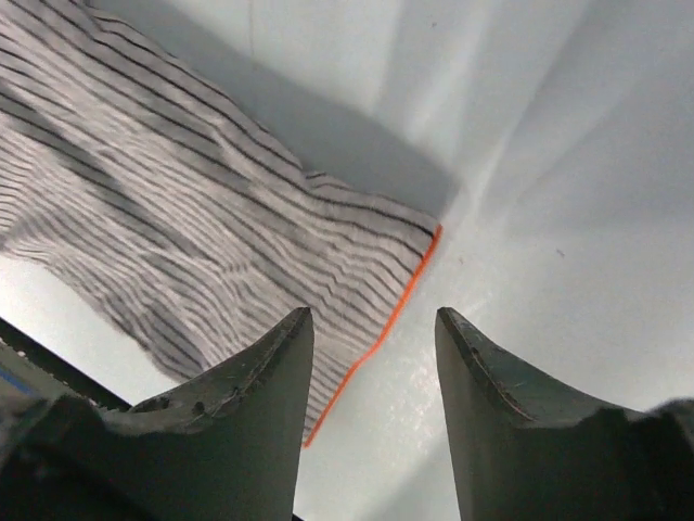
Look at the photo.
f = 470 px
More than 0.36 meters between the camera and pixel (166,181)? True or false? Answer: False
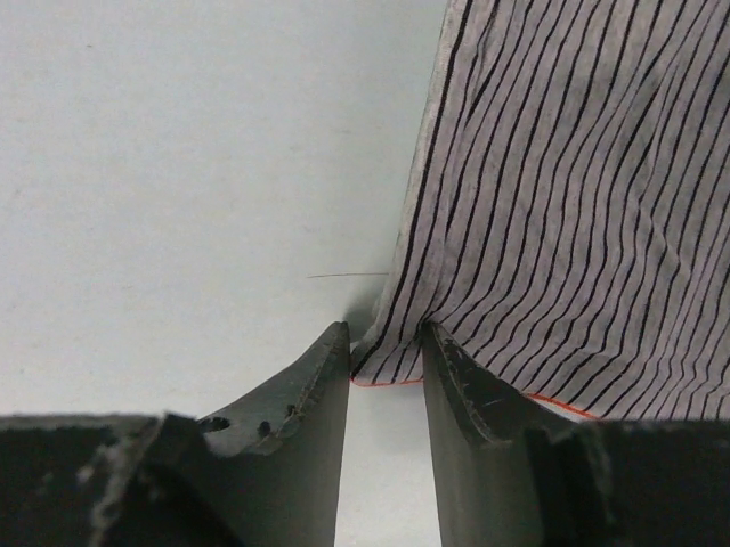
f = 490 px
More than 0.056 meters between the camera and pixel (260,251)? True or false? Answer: True
